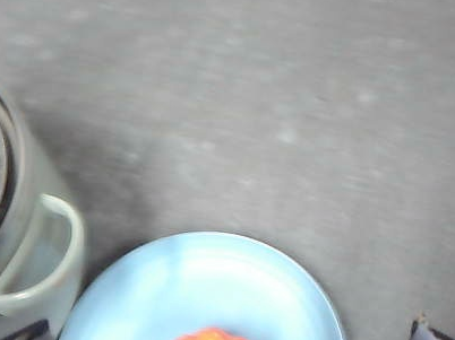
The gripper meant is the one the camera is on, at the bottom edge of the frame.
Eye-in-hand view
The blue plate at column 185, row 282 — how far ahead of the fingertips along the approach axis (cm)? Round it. 25 cm.
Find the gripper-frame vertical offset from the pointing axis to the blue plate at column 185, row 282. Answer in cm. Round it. Down: 11 cm.
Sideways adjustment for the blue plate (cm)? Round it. Left: 4 cm.
